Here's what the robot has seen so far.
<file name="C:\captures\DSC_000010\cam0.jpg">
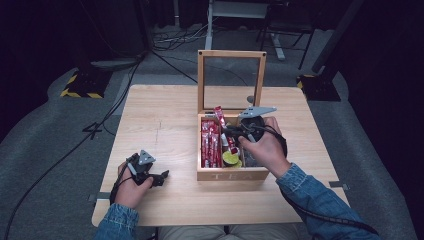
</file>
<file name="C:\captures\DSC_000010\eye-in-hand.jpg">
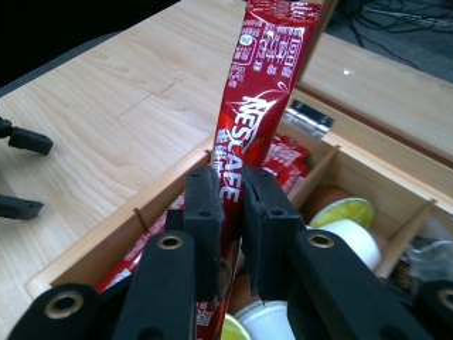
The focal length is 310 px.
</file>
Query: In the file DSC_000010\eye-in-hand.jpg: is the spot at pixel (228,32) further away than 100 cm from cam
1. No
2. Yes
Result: 1. No
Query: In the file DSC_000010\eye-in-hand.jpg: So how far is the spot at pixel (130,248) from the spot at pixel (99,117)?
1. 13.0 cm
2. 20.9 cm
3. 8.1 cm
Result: 2. 20.9 cm
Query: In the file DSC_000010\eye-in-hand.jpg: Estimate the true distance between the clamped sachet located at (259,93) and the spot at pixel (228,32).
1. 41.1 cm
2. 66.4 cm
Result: 1. 41.1 cm
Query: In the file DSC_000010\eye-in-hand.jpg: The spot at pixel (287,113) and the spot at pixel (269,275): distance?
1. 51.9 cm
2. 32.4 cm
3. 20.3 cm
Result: 3. 20.3 cm
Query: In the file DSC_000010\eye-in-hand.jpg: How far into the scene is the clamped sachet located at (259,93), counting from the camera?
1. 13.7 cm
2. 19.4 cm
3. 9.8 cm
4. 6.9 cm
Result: 3. 9.8 cm
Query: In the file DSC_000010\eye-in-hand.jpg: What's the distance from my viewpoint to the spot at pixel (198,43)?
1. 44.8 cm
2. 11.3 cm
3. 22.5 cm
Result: 1. 44.8 cm
